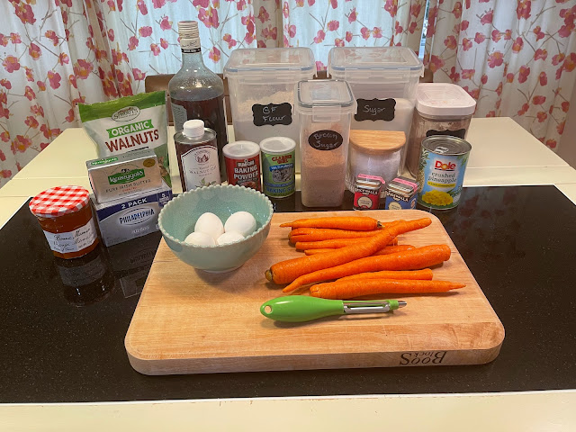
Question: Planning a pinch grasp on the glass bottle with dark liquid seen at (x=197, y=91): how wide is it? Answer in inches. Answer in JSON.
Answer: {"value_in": 3.5}

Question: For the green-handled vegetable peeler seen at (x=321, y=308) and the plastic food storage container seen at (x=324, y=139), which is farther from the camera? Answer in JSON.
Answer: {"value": "plastic food storage container"}

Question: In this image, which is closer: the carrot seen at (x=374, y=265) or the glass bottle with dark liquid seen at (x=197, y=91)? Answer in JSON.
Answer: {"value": "carrot"}

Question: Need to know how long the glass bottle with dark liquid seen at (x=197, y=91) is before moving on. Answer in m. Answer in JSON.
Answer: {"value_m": 0.271}

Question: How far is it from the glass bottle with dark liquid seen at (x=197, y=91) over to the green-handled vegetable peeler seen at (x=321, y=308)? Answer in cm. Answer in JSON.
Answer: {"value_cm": 46.6}

